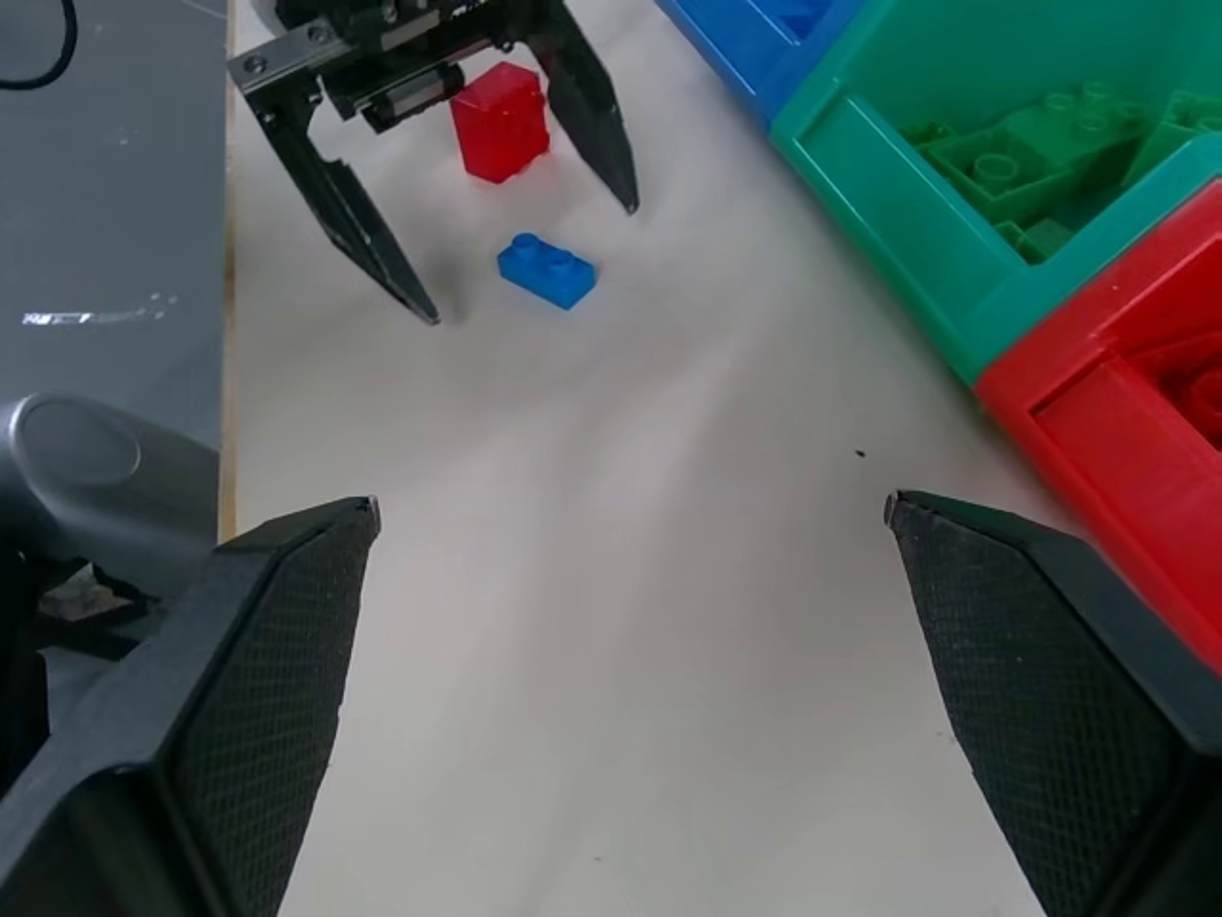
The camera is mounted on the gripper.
How long is the small blue block @ 537,266 please? Reply in plain English. -> Physically, the small blue block @ 537,266 is about 3.1cm in length.
I'm wondering whether the small blue block @ 537,266 is less wide than 0.7cm. Return a boolean. -> False
From the camera, how far is the small blue block @ 537,266? Reply in plain English. -> The estimated depth of the small blue block @ 537,266 from the camera is 25.8cm.
